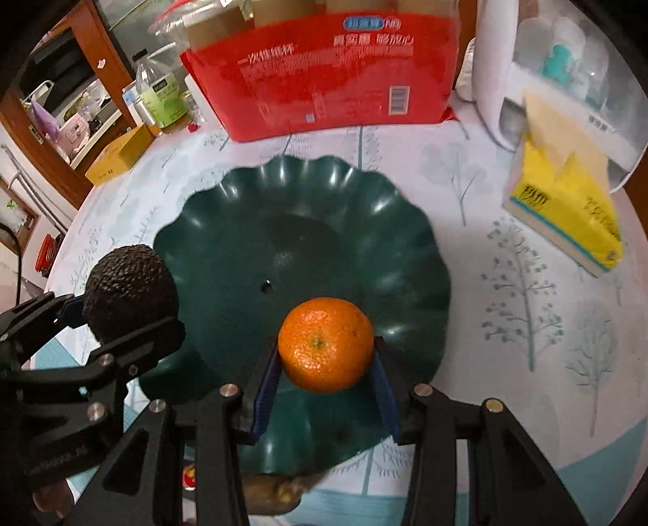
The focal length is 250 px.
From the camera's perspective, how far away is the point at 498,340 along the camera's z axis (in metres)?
0.14

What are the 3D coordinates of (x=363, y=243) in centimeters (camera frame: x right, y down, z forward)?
(2.7, -2.5, 17.3)

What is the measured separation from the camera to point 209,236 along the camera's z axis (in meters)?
0.20

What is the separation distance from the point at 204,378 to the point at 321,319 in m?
0.11

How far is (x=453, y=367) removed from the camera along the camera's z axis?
137 millimetres

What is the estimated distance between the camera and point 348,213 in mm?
184

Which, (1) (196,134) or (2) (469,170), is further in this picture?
(1) (196,134)

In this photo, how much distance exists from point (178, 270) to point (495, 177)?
315 mm

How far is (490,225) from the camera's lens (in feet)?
0.56

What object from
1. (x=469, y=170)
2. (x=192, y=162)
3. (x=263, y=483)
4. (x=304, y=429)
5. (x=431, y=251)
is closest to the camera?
(x=263, y=483)

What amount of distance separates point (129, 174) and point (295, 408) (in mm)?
478

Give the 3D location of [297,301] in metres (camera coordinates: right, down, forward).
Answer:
(-0.018, 0.016, 0.164)

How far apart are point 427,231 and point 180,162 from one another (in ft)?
1.11

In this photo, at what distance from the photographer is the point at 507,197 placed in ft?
0.55

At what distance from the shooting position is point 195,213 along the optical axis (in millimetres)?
199

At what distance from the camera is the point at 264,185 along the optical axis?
0.670 ft

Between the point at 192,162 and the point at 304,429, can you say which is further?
the point at 192,162

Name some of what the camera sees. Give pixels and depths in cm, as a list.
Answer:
- orange mandarin (326, 344): 9.9 cm
